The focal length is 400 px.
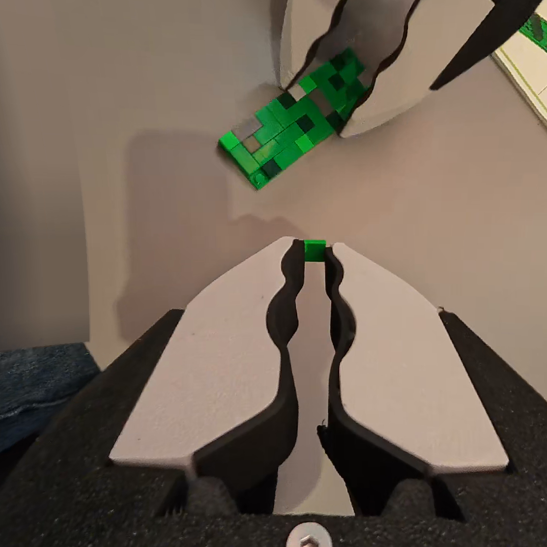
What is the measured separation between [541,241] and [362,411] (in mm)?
240

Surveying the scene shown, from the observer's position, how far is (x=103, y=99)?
0.207 metres

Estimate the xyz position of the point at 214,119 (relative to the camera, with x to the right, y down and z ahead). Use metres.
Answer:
(-0.030, -0.082, 0.215)

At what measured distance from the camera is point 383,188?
8.95 inches

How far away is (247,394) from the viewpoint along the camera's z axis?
7.4 centimetres

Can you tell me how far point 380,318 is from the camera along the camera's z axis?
9.0 centimetres

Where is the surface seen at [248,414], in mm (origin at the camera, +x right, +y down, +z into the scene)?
(-4, 25, 71)

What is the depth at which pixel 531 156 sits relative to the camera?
24.9 centimetres

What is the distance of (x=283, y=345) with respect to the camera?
0.111 m

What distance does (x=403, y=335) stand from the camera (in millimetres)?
85

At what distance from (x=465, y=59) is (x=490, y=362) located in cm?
15.0

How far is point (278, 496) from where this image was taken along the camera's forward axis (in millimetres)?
197

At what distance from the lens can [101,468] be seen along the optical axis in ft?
0.213

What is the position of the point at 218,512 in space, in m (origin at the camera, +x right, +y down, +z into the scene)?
(-0.007, 0.034, 0.057)
